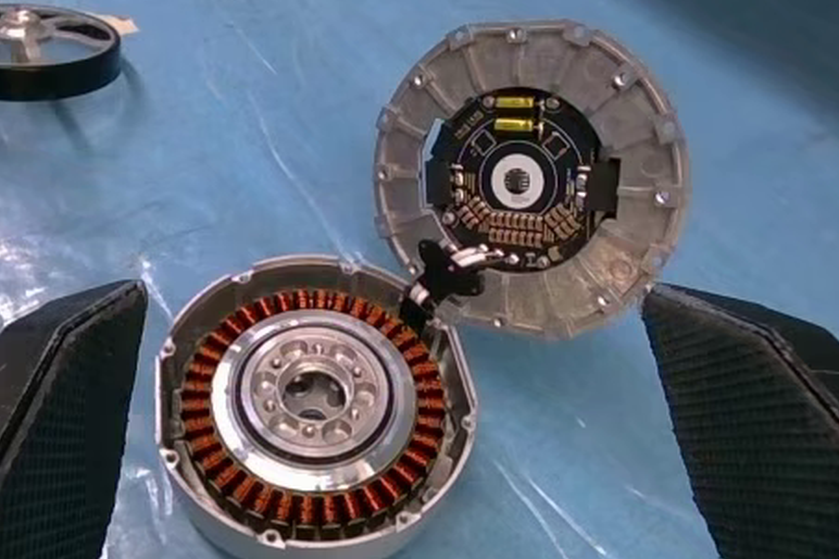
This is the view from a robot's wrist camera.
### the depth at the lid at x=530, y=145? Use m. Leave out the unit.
0.218

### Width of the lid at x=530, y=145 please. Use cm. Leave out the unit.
9.0

